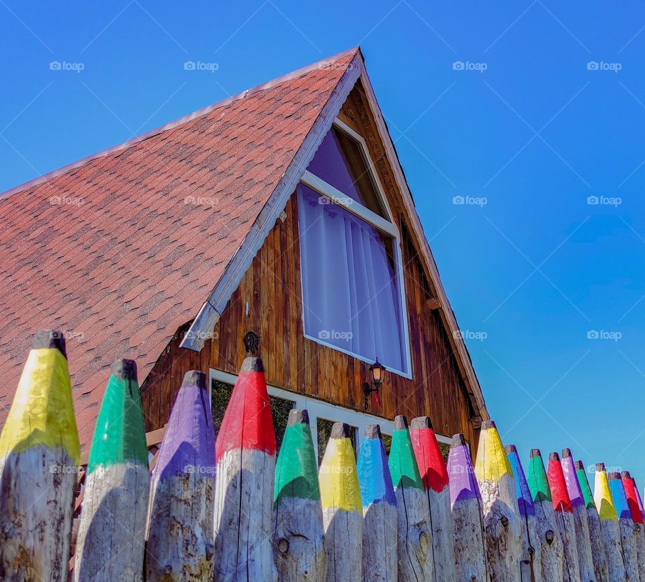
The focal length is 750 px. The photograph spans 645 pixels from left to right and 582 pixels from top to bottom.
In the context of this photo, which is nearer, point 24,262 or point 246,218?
point 246,218

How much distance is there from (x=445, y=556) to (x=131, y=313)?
3.02m

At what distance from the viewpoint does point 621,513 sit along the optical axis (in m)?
5.26

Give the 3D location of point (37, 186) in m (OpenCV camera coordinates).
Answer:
(-3.89, -1.43, 10.21)

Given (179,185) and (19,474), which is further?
(179,185)

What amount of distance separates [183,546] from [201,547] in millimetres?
65

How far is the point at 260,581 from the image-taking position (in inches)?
100.0

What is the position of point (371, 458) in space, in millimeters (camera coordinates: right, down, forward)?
(210, 719, 3213)

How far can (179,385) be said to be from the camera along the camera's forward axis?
17.7 ft

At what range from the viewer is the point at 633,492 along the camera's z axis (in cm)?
539

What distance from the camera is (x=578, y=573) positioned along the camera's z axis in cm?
433

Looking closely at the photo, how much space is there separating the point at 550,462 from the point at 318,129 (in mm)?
3789

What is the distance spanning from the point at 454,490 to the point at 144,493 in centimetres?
175

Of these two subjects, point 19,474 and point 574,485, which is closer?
point 19,474

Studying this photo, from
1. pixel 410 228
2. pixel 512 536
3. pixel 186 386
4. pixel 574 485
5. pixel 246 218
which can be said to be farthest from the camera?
pixel 410 228

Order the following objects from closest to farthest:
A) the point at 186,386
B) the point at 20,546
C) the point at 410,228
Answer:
the point at 20,546
the point at 186,386
the point at 410,228

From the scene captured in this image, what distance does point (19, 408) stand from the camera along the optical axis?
2.22 meters

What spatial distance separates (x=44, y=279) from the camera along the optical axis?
689 centimetres

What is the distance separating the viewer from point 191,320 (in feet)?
16.3

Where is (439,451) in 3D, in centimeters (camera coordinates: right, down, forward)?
(56, 76, 356)

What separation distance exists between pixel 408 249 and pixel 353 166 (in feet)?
4.08

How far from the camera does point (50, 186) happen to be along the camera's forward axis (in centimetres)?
986

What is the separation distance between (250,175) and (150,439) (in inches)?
125
